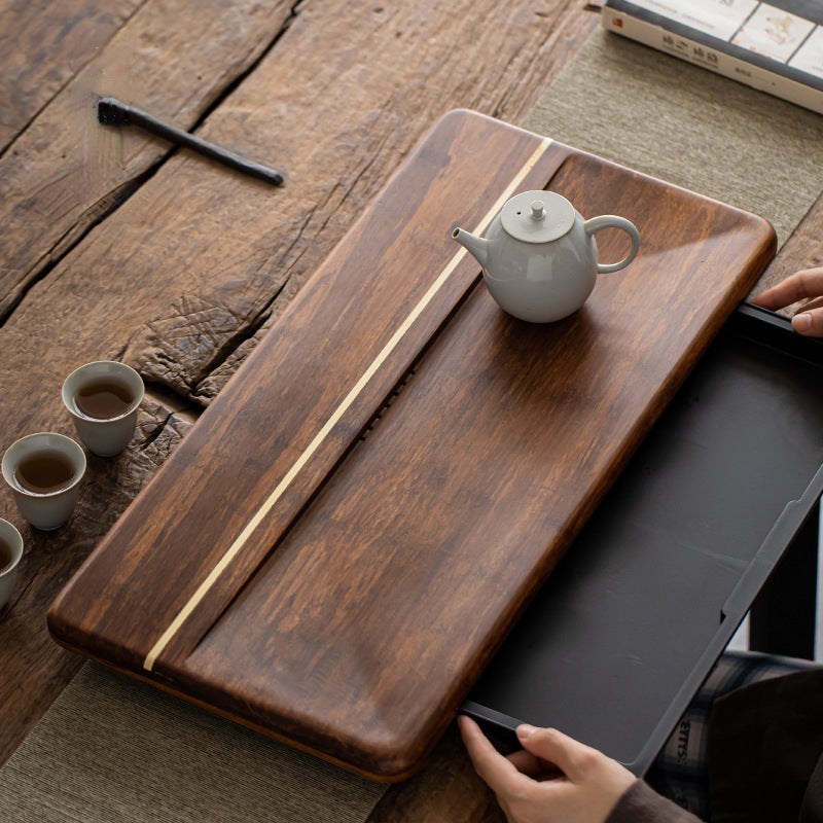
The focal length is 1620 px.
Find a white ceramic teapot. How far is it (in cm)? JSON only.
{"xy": [542, 255], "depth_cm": 115.2}
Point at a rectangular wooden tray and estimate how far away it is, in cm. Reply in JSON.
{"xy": [408, 456], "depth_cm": 115.3}
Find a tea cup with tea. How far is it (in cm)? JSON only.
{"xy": [104, 404], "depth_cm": 122.3}
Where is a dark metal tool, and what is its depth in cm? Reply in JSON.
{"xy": [181, 138], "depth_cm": 145.9}
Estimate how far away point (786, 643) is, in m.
1.351
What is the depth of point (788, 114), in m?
1.489
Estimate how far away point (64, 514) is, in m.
1.206
